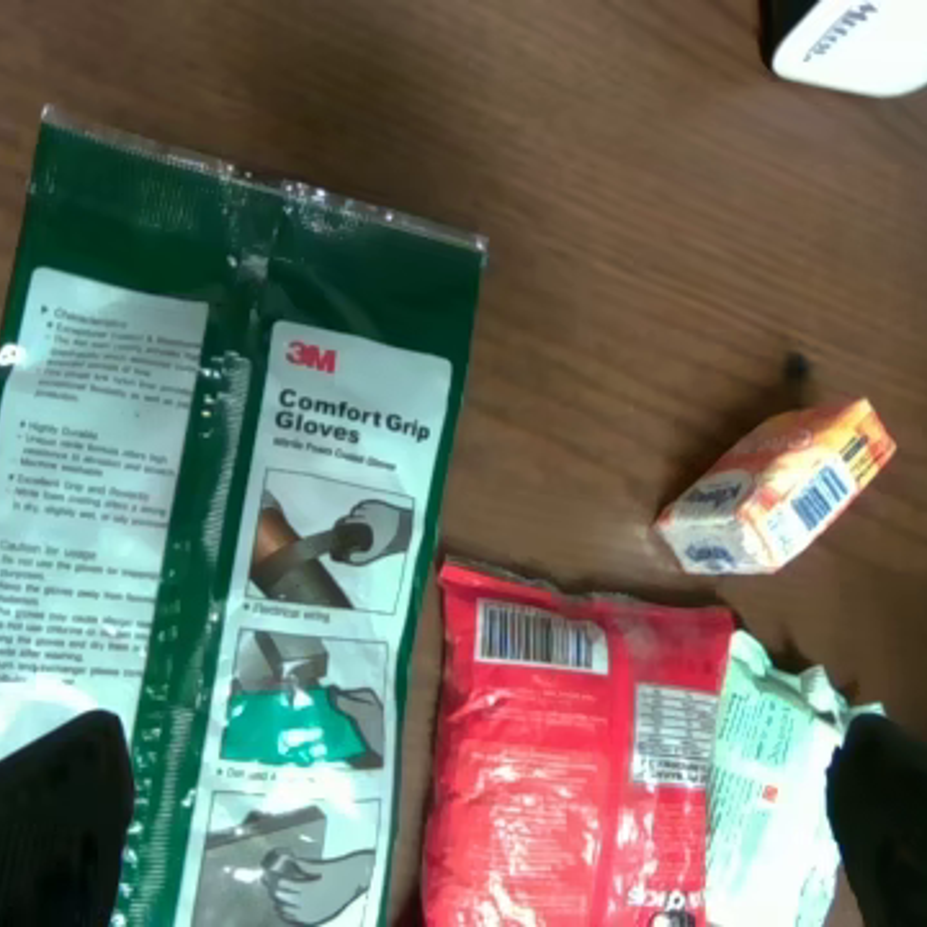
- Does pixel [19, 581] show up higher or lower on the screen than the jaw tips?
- Pixel [19, 581] is higher in the 2D image.
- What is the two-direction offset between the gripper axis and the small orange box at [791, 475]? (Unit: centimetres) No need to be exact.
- The sideways and vertical offset from the gripper's axis to the small orange box at [791, 475] is 11 cm to the right and 5 cm down.
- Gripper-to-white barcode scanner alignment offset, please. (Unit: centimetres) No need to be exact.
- Getting the TCP in line with the white barcode scanner takes 16 cm to the right and 8 cm up.
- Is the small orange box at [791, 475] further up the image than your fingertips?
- Yes.
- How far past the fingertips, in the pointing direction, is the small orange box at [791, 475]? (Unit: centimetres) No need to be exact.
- The small orange box lies ahead of the gripper tips, along the gripper axis, by 18 cm.
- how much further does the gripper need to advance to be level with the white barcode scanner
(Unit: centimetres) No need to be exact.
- Ignoring sideways offset, the white barcode scanner is ahead of the fingertips along the gripper's axis by 31 cm.
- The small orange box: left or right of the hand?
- The small orange box lies to the gripper's right.
